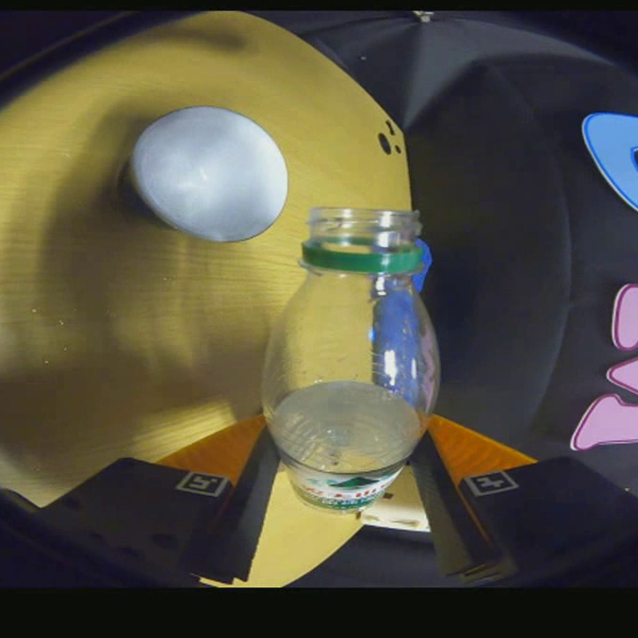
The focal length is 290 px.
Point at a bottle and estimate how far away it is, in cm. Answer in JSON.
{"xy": [353, 352], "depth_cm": 8.7}
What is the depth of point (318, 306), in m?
0.087
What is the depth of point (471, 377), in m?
0.446
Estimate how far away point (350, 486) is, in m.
0.106
